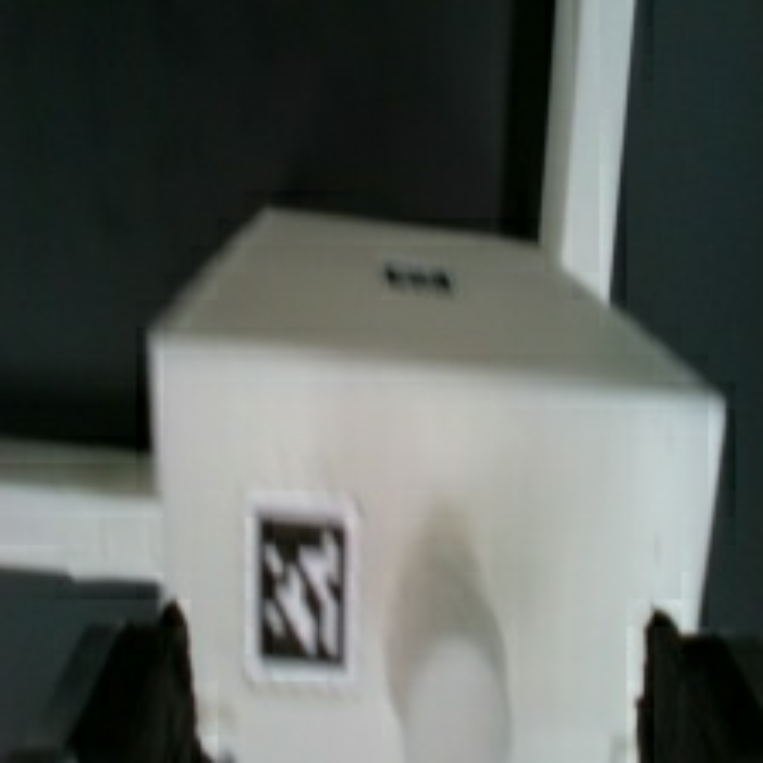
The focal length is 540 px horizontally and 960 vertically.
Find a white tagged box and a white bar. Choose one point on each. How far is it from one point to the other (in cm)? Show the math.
White tagged box: at (410, 410), depth ≈ 11.1 cm
White bar: at (597, 154), depth ≈ 20.5 cm
Difference across the image ≈ 9.1 cm
Depth difference = 20.5 - 11.1 = 9.4 cm
Straight-line distance = sqrt(difference across the image^2 + depth difference^2) = sqrt(9.1^2 + 9.4^2) = 13.1 cm
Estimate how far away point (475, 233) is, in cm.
24.1
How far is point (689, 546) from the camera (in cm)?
11.6
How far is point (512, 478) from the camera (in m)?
0.113
